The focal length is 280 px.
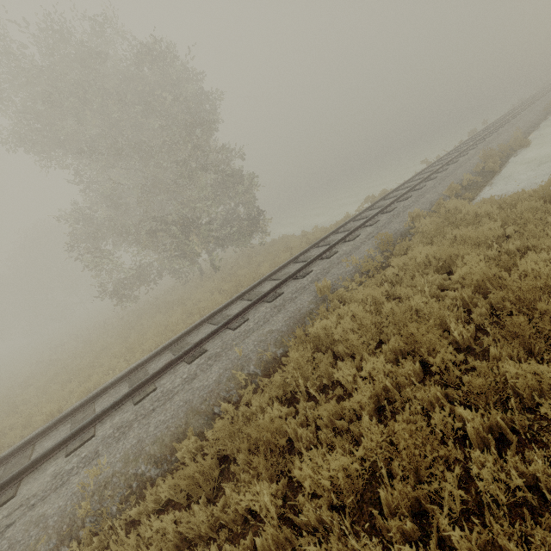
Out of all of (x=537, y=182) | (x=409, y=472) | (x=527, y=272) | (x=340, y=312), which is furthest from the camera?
(x=537, y=182)

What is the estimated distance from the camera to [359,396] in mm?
3859

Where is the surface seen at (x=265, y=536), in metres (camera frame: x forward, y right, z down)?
(2.86, -0.10, 2.71)

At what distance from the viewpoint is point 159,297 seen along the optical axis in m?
20.7

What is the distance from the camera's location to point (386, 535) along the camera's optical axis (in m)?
2.63

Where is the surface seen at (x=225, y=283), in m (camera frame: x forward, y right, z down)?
(14.89, -2.72, 0.44)

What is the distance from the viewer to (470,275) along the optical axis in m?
4.98

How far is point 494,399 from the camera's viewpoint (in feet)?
10.4

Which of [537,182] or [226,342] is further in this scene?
[537,182]

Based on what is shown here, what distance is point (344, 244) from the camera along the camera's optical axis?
10.3 metres

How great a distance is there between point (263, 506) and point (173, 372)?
4.44 meters

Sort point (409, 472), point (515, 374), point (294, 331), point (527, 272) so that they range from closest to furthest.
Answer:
point (409, 472), point (515, 374), point (527, 272), point (294, 331)

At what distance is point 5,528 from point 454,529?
6639mm

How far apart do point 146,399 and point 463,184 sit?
45.2 feet

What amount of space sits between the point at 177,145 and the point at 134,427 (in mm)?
13929

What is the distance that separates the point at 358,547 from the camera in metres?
2.44

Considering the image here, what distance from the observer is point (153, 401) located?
599 centimetres

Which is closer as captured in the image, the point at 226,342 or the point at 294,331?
the point at 294,331

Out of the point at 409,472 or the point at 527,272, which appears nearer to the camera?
the point at 409,472

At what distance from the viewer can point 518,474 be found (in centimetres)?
253

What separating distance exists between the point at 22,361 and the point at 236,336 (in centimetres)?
3065
